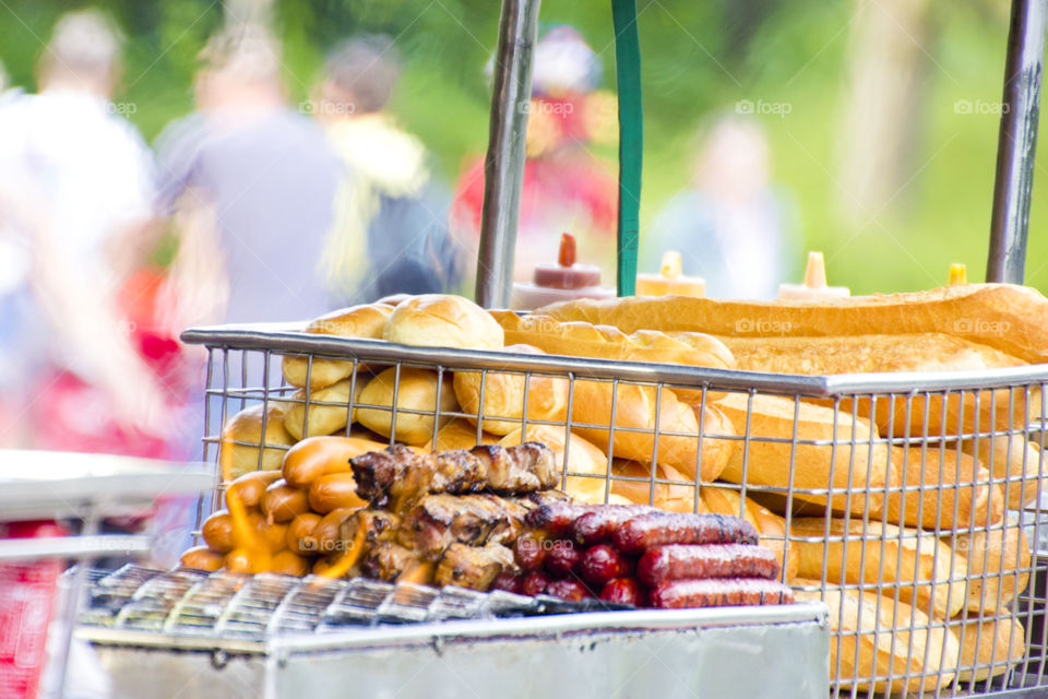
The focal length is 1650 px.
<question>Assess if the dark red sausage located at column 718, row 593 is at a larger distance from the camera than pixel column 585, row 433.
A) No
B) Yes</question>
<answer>A) No</answer>
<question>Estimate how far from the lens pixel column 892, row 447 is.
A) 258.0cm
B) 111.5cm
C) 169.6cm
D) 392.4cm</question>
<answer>C) 169.6cm</answer>
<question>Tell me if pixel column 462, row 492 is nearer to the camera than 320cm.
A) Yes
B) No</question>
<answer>A) Yes</answer>
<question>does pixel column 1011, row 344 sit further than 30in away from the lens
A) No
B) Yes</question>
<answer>B) Yes</answer>
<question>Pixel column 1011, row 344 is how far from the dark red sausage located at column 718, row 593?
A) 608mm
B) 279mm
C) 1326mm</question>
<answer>A) 608mm</answer>
